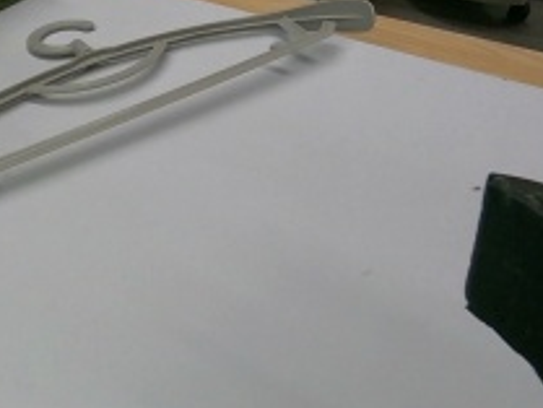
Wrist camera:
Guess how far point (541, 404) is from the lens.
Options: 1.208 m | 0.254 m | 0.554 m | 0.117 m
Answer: 0.254 m
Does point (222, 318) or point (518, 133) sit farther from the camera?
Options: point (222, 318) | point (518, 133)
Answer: point (518, 133)
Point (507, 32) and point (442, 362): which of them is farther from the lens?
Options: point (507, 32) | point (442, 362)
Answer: point (507, 32)
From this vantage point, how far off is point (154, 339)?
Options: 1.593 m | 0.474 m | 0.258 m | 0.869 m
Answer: 0.258 m
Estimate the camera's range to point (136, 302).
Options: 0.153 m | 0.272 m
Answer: 0.272 m
